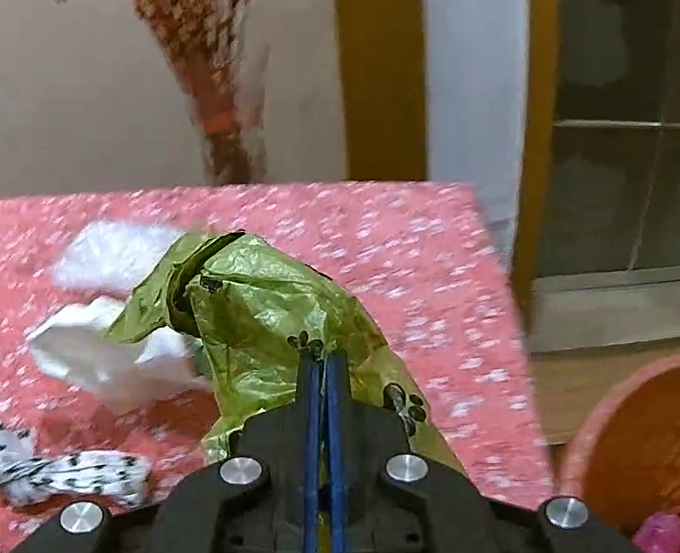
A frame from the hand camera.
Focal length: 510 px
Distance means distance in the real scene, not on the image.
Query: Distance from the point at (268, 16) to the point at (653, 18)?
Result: About 0.919 meters.
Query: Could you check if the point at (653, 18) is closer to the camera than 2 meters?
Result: Yes.
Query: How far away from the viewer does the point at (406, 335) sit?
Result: About 0.328 meters.
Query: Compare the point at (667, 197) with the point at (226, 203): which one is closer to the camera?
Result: The point at (226, 203).
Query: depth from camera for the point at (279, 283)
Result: About 0.148 meters.
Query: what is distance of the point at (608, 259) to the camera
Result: About 1.369 meters.
